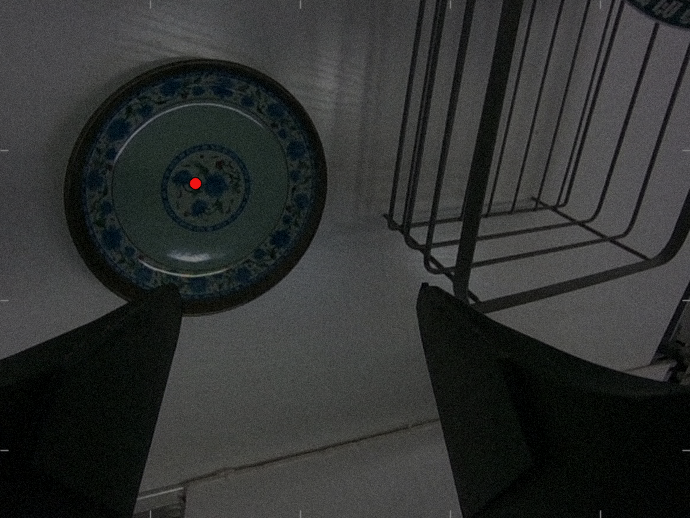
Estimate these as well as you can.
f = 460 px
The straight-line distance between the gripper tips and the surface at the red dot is 14.7 centimetres.
